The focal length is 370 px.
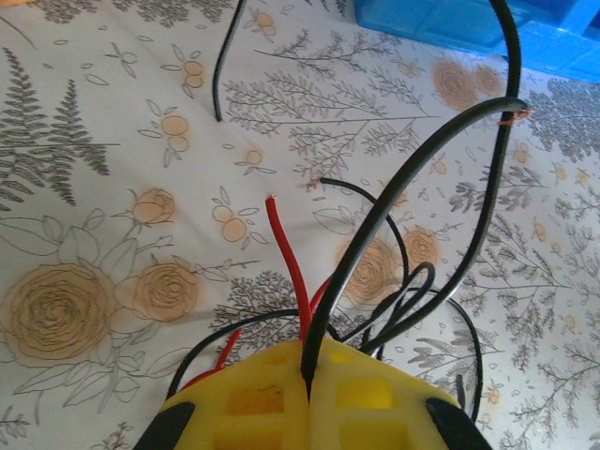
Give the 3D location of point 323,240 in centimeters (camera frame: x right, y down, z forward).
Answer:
(1.1, 0.8, 20.1)

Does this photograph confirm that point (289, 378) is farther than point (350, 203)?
No

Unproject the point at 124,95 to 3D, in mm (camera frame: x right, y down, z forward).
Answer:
(-88, -64, 179)

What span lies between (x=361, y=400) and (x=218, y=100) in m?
0.170

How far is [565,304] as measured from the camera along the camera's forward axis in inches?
10.45

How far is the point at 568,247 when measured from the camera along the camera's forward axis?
0.284 m

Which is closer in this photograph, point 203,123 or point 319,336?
point 319,336

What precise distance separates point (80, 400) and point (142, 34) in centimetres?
17.6

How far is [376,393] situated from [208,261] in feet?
0.393

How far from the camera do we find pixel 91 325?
14.9 cm

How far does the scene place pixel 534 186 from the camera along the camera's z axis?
28.7 centimetres

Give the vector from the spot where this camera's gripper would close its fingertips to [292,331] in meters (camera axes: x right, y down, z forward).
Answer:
(-0.007, 0.018, 0.088)

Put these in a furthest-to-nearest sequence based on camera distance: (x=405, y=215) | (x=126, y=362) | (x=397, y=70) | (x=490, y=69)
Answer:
(x=490, y=69) → (x=397, y=70) → (x=405, y=215) → (x=126, y=362)

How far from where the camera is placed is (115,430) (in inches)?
5.64

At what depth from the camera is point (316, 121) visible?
22.0 centimetres

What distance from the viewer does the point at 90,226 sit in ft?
0.519

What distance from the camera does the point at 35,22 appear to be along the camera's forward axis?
171 mm

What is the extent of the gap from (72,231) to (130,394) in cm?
7.3

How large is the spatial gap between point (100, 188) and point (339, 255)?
123 mm

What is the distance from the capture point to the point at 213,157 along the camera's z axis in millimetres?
188

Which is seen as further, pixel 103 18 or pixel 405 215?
pixel 405 215

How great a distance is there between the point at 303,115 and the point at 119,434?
0.594 ft

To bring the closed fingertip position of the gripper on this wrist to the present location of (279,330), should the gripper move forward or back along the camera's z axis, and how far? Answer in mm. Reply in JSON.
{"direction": "forward", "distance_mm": 85}

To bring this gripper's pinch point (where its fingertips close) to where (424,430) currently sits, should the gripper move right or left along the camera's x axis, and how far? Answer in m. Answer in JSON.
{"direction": "right", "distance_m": 0.017}

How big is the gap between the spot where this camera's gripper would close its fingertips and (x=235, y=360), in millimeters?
85

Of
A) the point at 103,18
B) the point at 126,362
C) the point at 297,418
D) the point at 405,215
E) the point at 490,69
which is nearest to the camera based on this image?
the point at 297,418

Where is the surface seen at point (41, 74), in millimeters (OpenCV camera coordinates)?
(-120, -70, 166)
